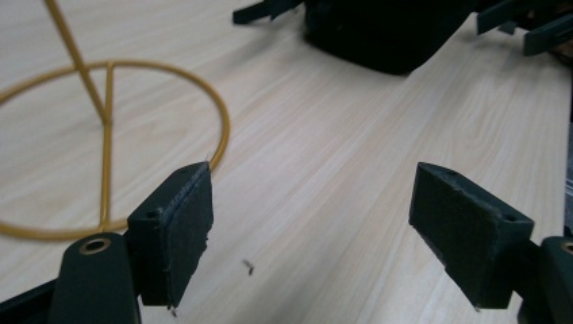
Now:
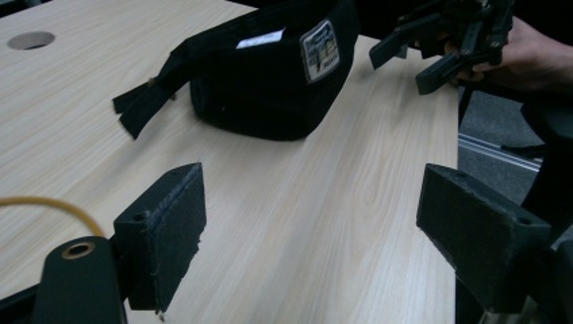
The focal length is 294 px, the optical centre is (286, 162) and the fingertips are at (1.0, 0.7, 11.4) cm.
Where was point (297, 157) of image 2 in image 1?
[400, 88]
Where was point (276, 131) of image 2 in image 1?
[382, 62]
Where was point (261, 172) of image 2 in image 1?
[364, 92]
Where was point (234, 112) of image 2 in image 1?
[347, 35]
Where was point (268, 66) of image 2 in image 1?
out of view
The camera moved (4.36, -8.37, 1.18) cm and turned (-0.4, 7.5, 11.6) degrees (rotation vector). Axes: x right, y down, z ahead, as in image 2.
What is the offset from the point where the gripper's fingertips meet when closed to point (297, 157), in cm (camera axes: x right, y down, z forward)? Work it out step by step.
Same point in image 1: (400, 88)
Lens distortion: small
Without the rotation = (400, 88) rotated by (0.4, -7.5, -11.6) degrees = (342, 72)
Disparity in y = 72 - 157 = -85 px
Pixels from centre = 72 - 162 = -90 px
Depth = (focal length * move down - pixels from centre * move ahead) / disparity = (294 * (-8.37) - (-90) * 1.18) / (-85) = (-2460.78 - (-106.2)) / (-85) = -2354.58 / (-85) = 27.7 cm
Right of the camera = (x - centre x) * depth / focal length = (297 - 286) * 27.7 / 294 = 1.0 cm
Down from the camera = (y - centre y) * depth / focal length = (157 - 162) * 27.7 / 294 = -0.5 cm
From the fingertips = (right, down, depth) - fingertips = (1.0, -0.5, 27.7) - (1.0, 0.7, 11.4) = (0.0, -1.2, 16.3) cm
Between the fingers? no
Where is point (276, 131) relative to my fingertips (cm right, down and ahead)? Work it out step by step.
Same point in image 1: (382, 62)
Lens distortion: small
Without the rotation = (382, 62) rotated by (0.4, -7.5, -11.6) degrees = (320, 50)
Disparity in y = 50 - 131 = -81 px
Pixels from centre = 50 - 162 = -112 px
Depth = (focal length * move down - pixels from centre * move ahead) / disparity = (294 * (-8.37) - (-112) * 1.18) / (-81) = (-2460.78 - (-132.16)) / (-81) = -2328.62 / (-81) = 28.7 cm
Right of the camera = (x - centre x) * depth / focal length = (276 - 286) * 28.7 / 294 = -1.0 cm
Down from the camera = (y - centre y) * depth / focal length = (131 - 162) * 28.7 / 294 = -3.0 cm
From the fingertips = (right, down, depth) - fingertips = (-1.0, -3.0, 28.7) - (1.0, 0.7, 11.4) = (-2.0, -3.7, 17.3) cm
Between the fingers? no
